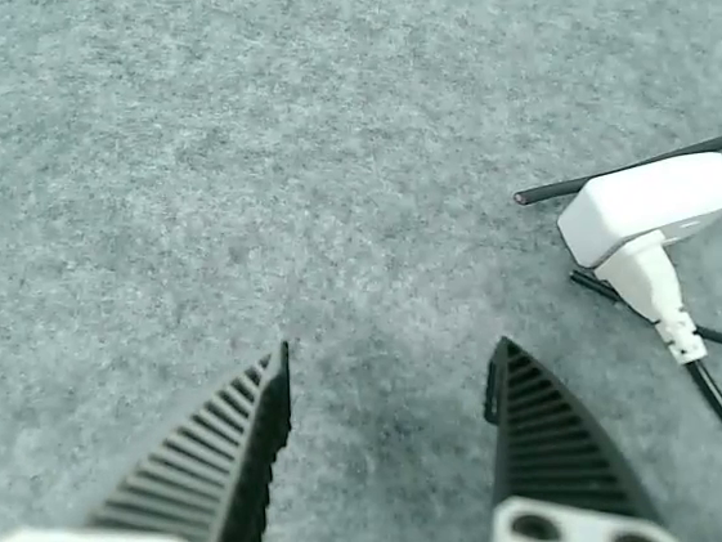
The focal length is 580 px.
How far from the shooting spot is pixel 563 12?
0.669 ft

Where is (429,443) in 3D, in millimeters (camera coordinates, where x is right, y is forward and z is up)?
(19, 161, -47)

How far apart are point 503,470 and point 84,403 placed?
4.69 inches

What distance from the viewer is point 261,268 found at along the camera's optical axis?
0.563 ft

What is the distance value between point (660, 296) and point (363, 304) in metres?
0.080

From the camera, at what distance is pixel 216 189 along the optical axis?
0.177 meters

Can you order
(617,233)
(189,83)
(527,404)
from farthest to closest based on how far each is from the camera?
(189,83) → (617,233) → (527,404)

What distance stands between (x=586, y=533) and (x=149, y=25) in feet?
0.627

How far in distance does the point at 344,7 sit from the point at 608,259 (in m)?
0.120

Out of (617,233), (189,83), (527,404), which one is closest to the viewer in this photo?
(527,404)

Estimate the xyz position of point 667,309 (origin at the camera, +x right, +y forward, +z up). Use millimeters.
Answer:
(82, 158, -10)

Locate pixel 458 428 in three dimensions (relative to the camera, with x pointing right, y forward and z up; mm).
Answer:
(27, 163, -44)

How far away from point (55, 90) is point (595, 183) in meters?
0.166

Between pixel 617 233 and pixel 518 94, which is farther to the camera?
pixel 518 94

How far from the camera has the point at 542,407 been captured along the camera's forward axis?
0.104 metres

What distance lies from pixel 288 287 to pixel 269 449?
0.226 ft

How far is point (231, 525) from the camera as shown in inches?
3.24

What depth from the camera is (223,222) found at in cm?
17.4

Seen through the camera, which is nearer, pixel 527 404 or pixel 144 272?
pixel 527 404

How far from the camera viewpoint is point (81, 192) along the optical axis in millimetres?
174

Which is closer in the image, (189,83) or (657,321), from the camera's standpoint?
(657,321)

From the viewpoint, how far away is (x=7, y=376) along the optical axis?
0.521 ft

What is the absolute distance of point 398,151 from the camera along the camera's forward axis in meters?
0.185
